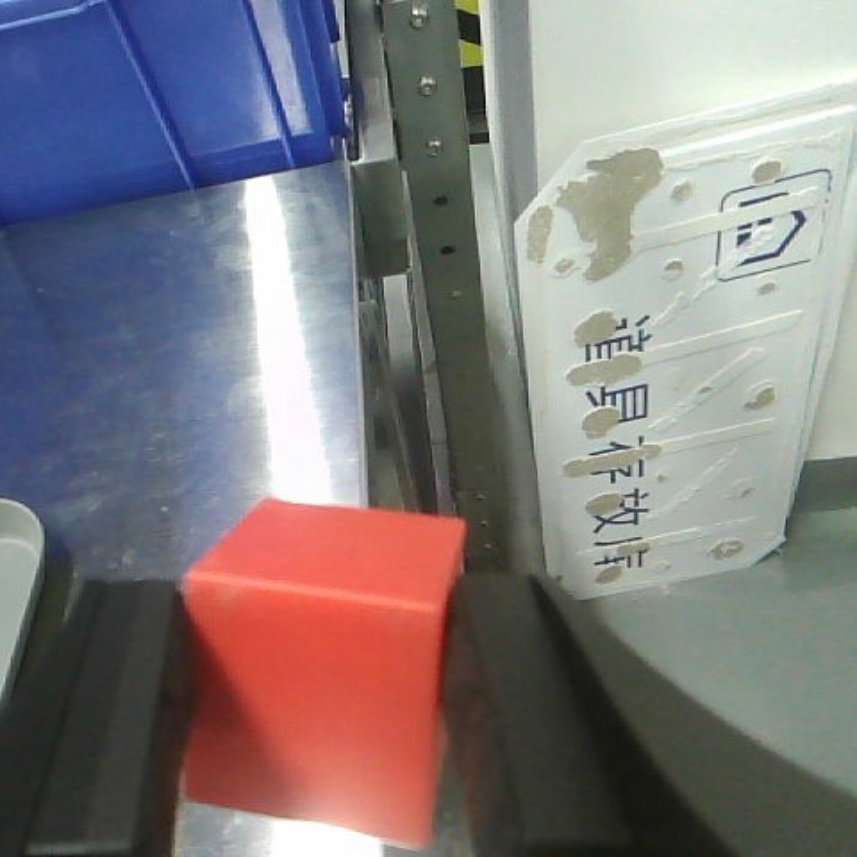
If a lidar swept both from the same distance, which of the red block located at (x=318, y=606) or the worn white sign would it hit with more beams?
The worn white sign

If both were the same real size, which would look smaller in the photo: the red block located at (x=318, y=606) or the worn white sign?
The worn white sign

Which would take less wrapping paper to cover completely, the worn white sign or the red block located at (x=318, y=606)?
The red block

If a person looks straight into the lens, is the worn white sign on their right side relative to the red block located at (x=318, y=606)?
No

Excluding the object nearer the right edge of the view, which one remains, the red block located at (x=318, y=606) or the worn white sign?
The red block

